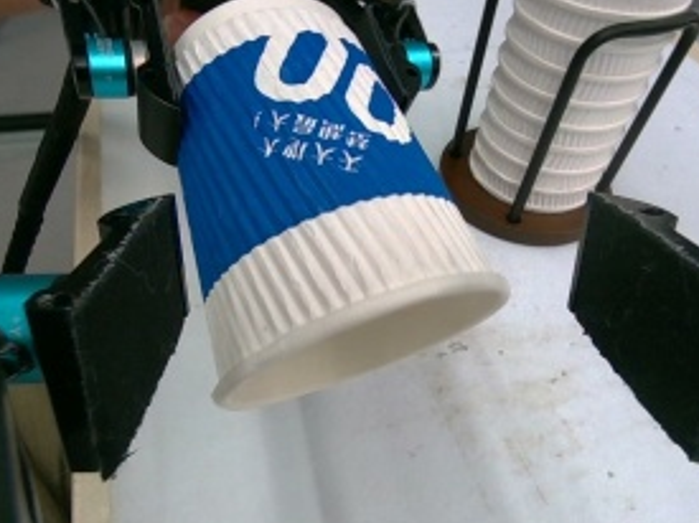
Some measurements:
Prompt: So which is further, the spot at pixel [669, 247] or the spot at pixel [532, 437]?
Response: The spot at pixel [532, 437].

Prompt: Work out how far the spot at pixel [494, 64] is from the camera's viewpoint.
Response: ~18.5 inches.

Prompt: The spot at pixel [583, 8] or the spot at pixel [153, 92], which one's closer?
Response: The spot at pixel [153, 92].

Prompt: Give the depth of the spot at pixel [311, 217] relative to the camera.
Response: ~4.3 inches.

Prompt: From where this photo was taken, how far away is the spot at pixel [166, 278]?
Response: ~4.0 inches.

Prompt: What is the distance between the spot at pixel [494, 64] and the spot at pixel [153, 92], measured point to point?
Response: ~15.6 inches.

